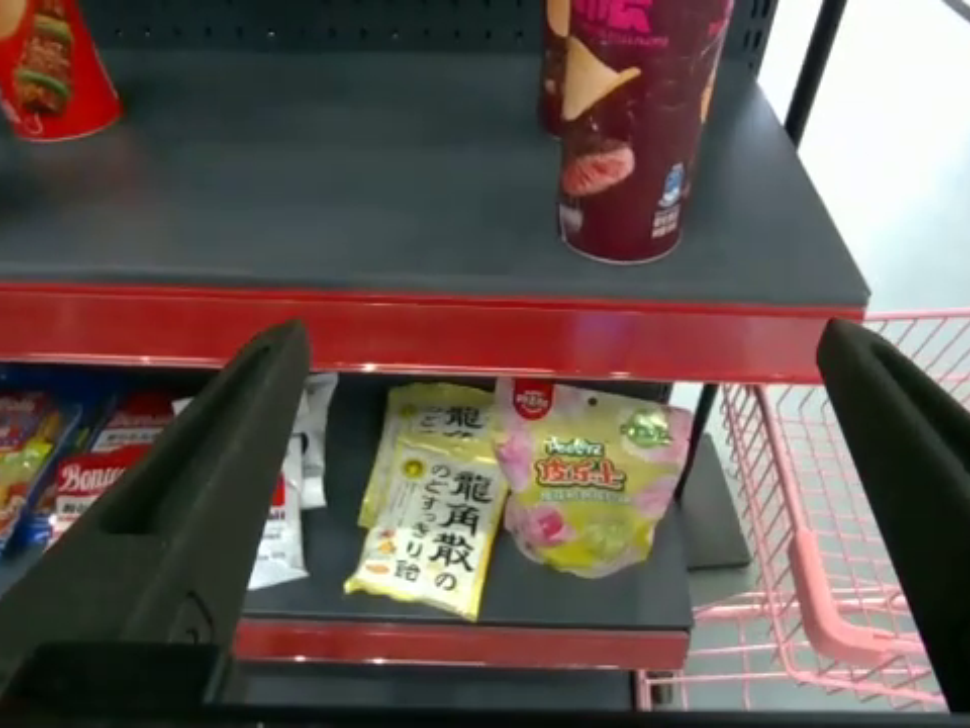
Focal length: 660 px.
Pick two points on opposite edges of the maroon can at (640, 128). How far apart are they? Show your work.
Actual size ≈ 5.9 cm
Endpoints: (565, 123), (700, 133)
Size in the image = √((700 − 565)² + (133 − 123)²) = 135 px
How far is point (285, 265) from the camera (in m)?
0.328
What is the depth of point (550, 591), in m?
0.649
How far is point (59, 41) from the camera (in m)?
0.387
